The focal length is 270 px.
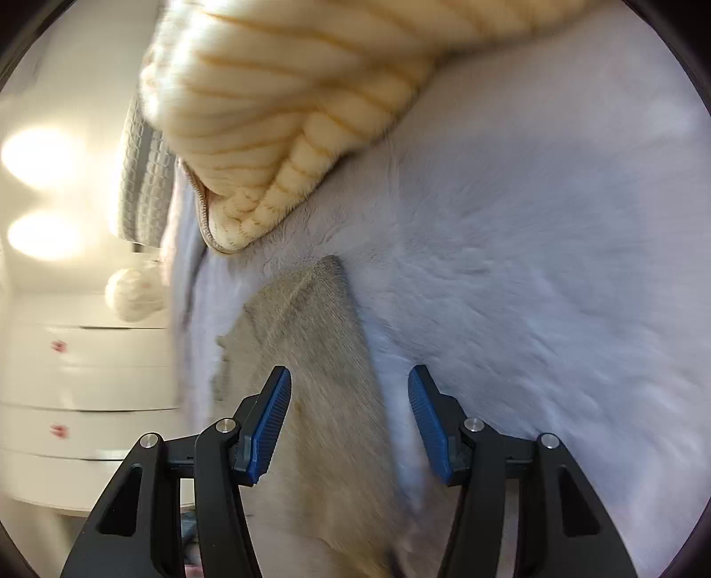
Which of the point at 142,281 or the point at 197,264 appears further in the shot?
the point at 142,281

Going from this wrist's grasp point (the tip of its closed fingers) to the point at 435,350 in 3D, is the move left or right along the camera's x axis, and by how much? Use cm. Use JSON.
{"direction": "right", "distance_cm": 3.3}

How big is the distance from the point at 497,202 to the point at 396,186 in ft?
0.161

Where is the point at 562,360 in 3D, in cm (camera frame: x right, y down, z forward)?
(6.4, 1.8, 6.2)

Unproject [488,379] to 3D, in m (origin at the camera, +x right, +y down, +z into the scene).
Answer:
(0.048, 0.027, 0.083)

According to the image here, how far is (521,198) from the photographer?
7.2 centimetres

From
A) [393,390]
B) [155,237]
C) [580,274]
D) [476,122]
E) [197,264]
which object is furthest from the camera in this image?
[155,237]

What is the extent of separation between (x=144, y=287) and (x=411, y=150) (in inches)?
84.44

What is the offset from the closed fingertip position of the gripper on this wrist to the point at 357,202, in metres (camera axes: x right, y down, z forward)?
(0.004, -0.087, 0.006)

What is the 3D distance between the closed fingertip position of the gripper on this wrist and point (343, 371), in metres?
0.006

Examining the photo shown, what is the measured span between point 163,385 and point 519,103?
7.320ft

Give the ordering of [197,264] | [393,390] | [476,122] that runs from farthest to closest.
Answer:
1. [197,264]
2. [393,390]
3. [476,122]

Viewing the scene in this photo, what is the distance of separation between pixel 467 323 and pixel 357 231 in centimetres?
7.2

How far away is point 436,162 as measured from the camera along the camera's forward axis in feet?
0.320

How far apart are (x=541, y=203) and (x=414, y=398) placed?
83 mm

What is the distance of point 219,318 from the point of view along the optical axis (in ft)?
1.122

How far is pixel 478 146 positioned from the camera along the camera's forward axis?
3.22 inches

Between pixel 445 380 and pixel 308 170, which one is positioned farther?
pixel 308 170

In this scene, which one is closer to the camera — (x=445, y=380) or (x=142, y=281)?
(x=445, y=380)

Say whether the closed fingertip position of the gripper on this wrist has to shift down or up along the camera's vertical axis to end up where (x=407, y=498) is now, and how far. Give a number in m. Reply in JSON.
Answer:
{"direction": "down", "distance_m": 0.058}

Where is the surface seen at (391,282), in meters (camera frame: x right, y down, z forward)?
(0.019, -0.008, 0.120)

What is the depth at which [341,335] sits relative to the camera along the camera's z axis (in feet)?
0.444

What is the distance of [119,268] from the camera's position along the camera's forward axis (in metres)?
1.568

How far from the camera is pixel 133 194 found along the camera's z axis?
1.091 meters

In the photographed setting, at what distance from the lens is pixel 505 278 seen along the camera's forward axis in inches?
3.05

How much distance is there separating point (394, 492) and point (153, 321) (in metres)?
2.337

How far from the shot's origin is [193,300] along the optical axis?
52.0cm
